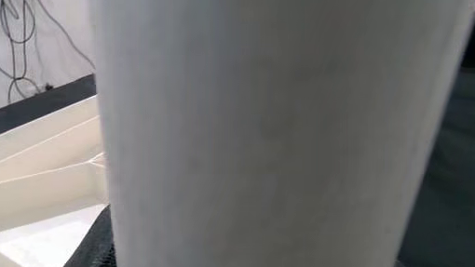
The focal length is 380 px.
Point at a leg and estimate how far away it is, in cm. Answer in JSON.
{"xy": [278, 150], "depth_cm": 4.4}
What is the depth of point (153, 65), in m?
0.044
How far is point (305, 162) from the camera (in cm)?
4.5
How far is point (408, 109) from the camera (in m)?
0.045
